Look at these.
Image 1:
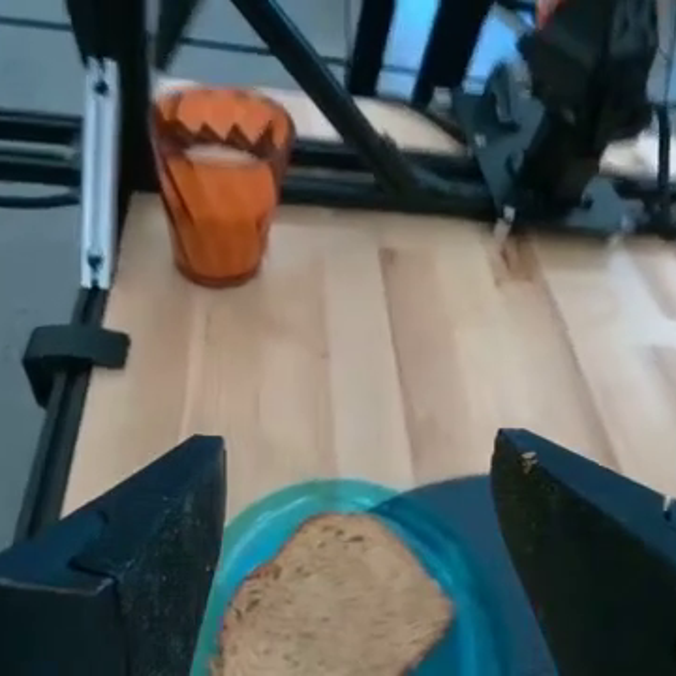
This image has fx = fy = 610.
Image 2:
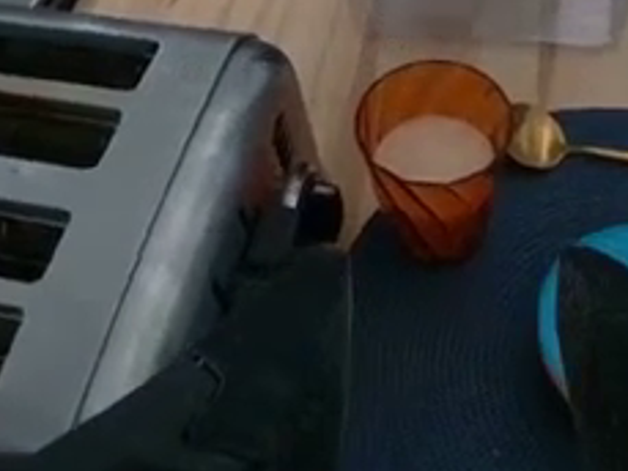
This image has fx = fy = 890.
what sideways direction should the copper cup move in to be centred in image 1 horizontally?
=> Right.
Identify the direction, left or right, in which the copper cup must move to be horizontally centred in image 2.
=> Left.
